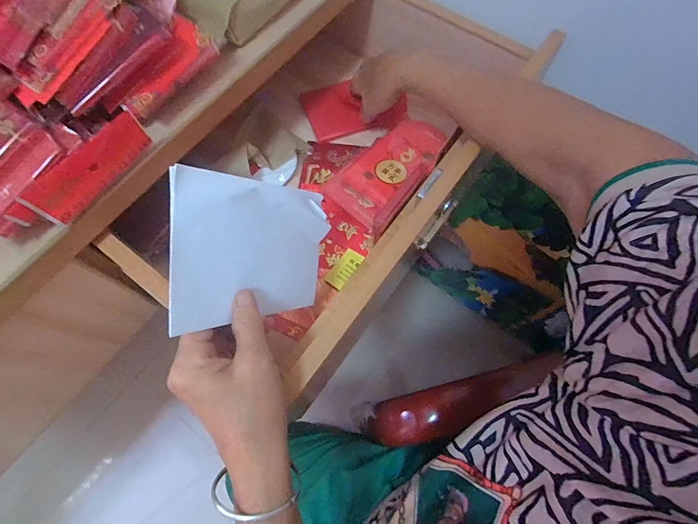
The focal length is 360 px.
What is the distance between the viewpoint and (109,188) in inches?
12.05

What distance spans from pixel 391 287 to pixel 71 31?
101.7 centimetres

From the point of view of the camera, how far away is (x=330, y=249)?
0.449m

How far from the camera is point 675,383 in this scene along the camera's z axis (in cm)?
18.2

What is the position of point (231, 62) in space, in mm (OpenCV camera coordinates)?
(-115, -195, 357)

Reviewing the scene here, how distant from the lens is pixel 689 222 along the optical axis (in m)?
0.207

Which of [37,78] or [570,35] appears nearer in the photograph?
[37,78]

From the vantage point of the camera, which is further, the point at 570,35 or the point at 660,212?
the point at 570,35

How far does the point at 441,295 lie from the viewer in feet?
3.801

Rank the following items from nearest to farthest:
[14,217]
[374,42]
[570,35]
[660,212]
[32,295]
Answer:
[660,212], [14,217], [32,295], [570,35], [374,42]

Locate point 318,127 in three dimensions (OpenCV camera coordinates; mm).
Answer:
(-43, -191, 516)

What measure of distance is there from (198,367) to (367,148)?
371 millimetres

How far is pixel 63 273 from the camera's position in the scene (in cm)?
32.6

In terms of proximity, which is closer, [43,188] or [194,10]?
[43,188]

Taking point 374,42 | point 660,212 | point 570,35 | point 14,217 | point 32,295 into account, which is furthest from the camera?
point 374,42

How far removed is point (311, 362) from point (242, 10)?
34.0 cm

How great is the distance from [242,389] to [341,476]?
310 mm

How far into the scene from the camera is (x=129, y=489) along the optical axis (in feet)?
3.865

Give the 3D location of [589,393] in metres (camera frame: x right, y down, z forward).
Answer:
(0.144, 0.079, 0.219)

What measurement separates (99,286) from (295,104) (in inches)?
13.89

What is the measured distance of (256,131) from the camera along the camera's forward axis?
47.4 cm

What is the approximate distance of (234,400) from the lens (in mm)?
227

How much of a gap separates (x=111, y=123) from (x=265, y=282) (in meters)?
0.174
